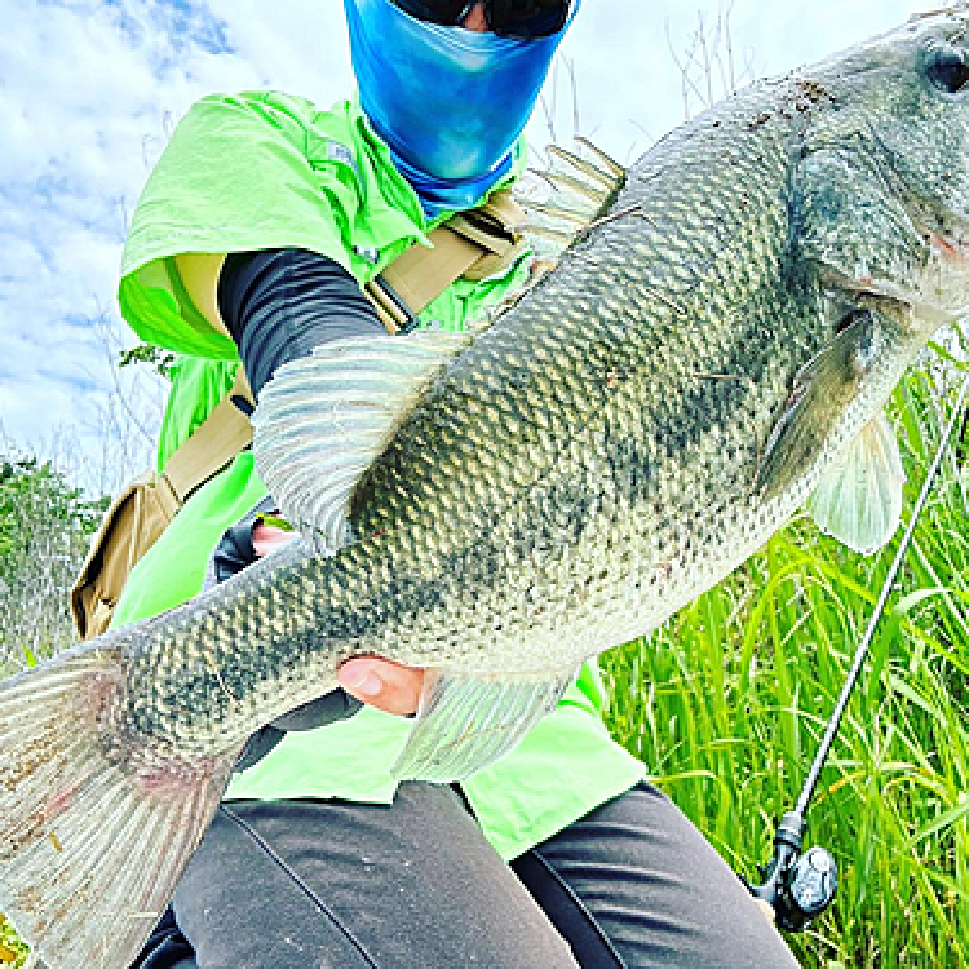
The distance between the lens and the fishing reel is 162 centimeters.
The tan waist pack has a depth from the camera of 157 centimeters.
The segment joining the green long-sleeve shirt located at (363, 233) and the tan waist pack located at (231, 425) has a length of 21 centimeters.
